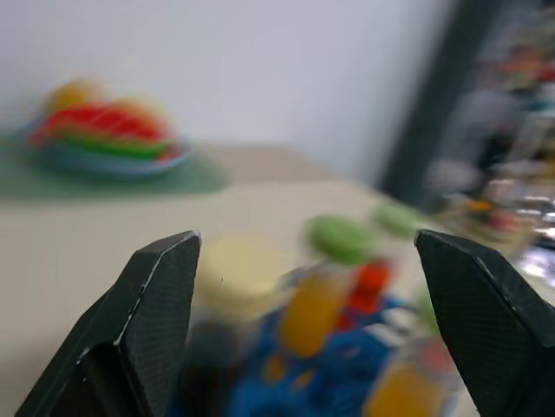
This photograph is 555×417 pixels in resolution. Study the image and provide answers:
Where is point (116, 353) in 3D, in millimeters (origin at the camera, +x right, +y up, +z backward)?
(-27, -24, -57)

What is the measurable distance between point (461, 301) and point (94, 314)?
7.7cm

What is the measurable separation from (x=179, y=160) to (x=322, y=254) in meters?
0.36

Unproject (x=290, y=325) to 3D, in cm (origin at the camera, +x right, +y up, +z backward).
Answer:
(0.7, -6.8, -20.3)

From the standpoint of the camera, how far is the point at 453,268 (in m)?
0.08

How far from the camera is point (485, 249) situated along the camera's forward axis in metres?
0.08

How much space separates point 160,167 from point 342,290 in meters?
0.35

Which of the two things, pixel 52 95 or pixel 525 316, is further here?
pixel 52 95

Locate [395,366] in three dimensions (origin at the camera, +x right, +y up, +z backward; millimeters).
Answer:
(56, -75, -162)

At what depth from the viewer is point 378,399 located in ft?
0.55

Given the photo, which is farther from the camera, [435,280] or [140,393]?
[435,280]

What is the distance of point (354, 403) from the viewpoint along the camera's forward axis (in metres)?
0.19

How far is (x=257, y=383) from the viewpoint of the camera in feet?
0.59

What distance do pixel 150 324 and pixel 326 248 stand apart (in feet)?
0.40

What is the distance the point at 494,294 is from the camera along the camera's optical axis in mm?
66

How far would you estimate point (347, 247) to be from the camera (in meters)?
0.18

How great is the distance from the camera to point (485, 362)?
0.07 meters

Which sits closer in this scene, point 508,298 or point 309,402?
point 508,298

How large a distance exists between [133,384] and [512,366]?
6.8 centimetres

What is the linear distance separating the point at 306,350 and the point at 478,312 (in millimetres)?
149

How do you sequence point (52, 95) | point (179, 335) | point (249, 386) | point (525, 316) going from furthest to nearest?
point (52, 95) > point (249, 386) > point (179, 335) > point (525, 316)

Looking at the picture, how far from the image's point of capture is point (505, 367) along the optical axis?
6.3cm

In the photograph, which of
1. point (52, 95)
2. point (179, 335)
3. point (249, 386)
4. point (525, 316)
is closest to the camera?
point (525, 316)
